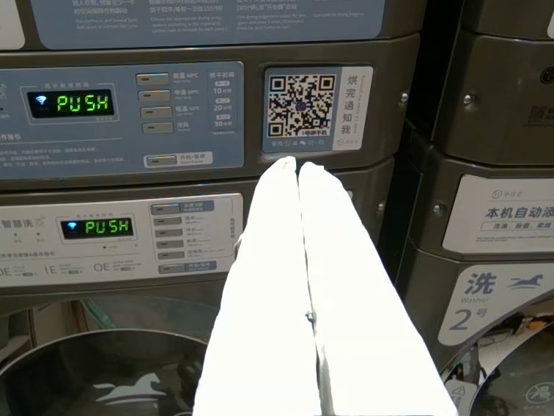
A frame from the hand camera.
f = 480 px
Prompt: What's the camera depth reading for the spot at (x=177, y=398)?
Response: I'd say 688 mm.

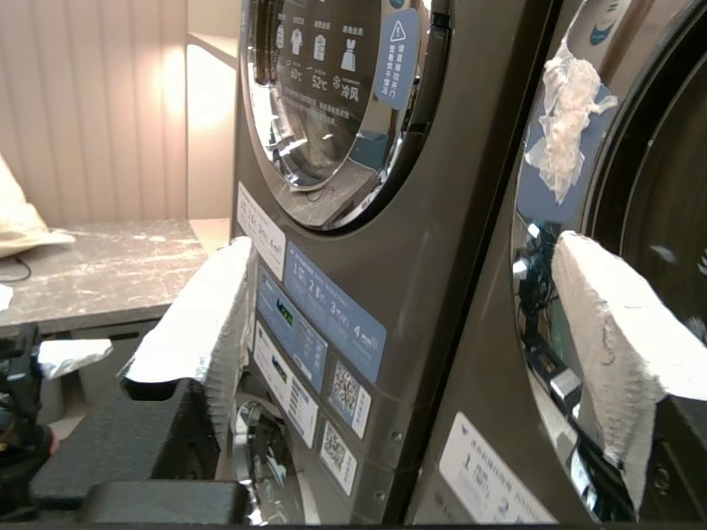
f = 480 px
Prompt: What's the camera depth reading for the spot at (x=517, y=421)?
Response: I'd say 432 mm.

